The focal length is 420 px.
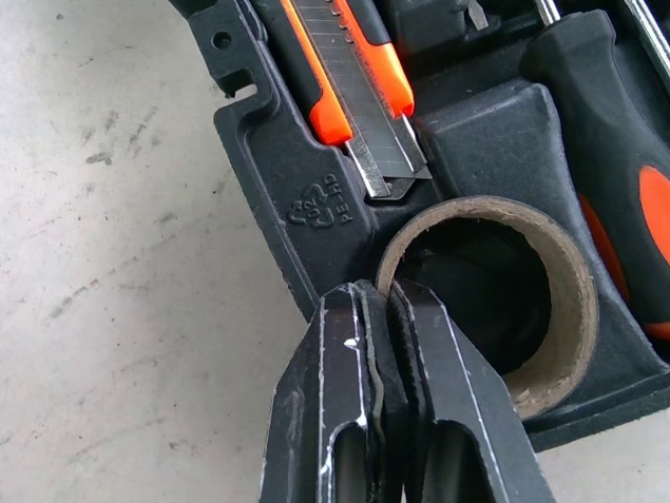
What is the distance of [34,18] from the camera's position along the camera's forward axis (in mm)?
139

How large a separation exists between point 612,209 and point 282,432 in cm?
9.9

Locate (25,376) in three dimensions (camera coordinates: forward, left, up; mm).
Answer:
(127, 97, -39)

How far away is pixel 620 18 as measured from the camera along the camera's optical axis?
113 mm

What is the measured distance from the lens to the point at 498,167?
10.8 cm

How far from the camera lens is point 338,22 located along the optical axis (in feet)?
0.367

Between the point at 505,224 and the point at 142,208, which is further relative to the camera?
the point at 142,208

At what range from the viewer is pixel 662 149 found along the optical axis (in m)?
0.107

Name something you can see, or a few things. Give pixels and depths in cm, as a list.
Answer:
- tape roll (524, 305): 10.5 cm
- utility knife (352, 82): 11.2 cm

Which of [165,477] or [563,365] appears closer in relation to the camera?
[563,365]

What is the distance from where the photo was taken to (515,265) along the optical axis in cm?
10.7

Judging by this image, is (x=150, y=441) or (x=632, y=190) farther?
(x=150, y=441)

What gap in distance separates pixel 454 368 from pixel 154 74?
0.132 metres

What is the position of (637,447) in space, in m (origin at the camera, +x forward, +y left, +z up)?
(0.116, -0.085, -0.055)

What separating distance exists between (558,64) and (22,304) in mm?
174

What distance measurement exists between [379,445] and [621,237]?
8.6 cm

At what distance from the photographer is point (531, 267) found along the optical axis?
10.6cm

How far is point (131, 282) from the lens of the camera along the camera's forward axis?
13.0 cm
